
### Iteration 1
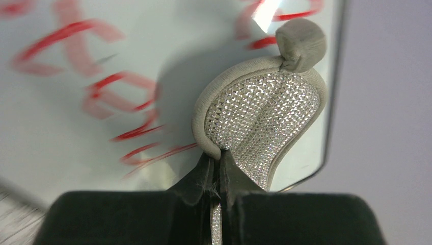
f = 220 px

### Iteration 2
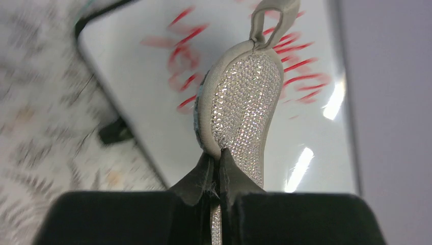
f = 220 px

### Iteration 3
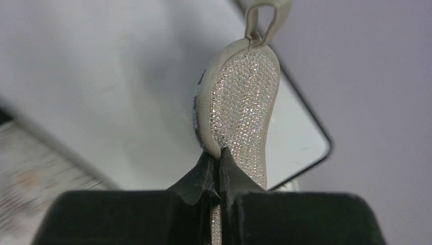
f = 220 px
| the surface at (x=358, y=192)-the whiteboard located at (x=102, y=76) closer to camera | The whiteboard located at (x=102, y=76). |
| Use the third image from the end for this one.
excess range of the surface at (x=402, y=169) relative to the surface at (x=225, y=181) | 10.9 inches. |
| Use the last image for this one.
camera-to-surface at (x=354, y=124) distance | 14.9 inches. |
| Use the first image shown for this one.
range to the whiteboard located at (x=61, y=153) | 4.7 inches. |
